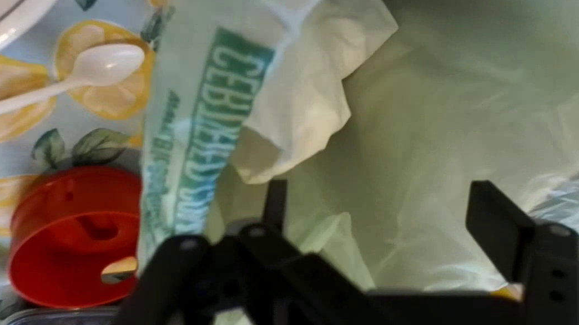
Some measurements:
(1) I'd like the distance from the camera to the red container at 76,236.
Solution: Maybe 15.6 in.
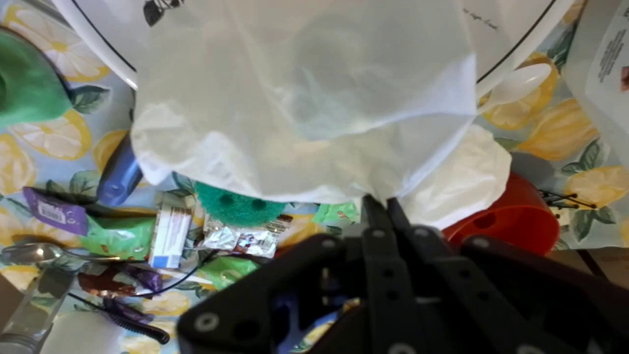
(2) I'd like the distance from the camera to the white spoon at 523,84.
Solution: Maybe 13.0 in.
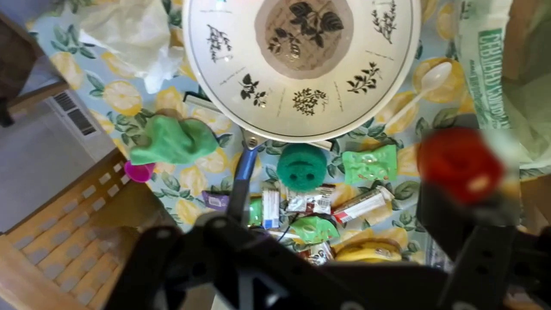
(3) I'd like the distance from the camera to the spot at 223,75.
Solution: Maybe 20.5 in.
